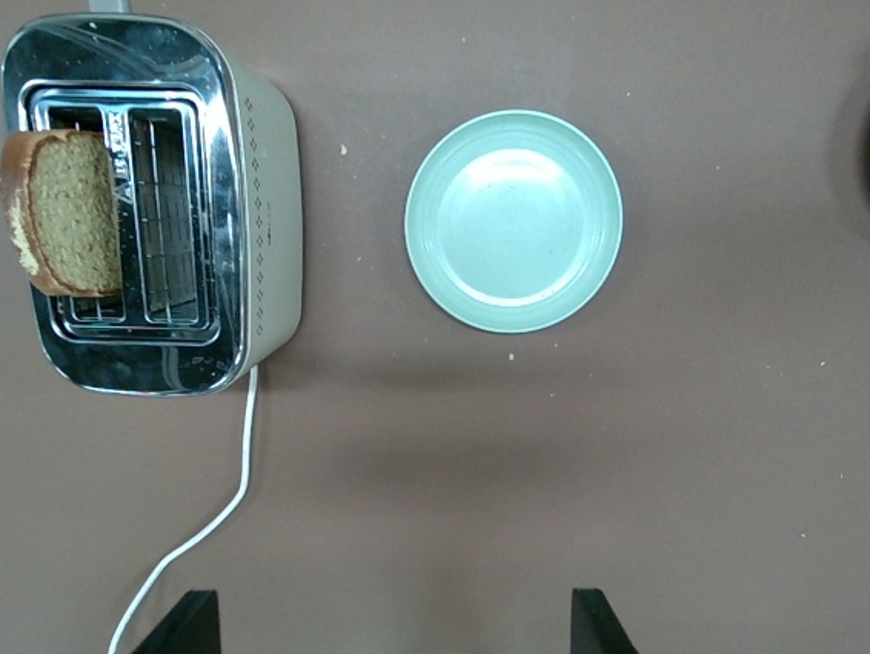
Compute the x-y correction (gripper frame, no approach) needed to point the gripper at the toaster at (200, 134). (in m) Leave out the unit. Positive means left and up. 0.142, 0.198
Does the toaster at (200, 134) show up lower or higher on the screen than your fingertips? higher
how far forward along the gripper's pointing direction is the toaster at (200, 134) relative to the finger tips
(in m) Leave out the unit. 0.236
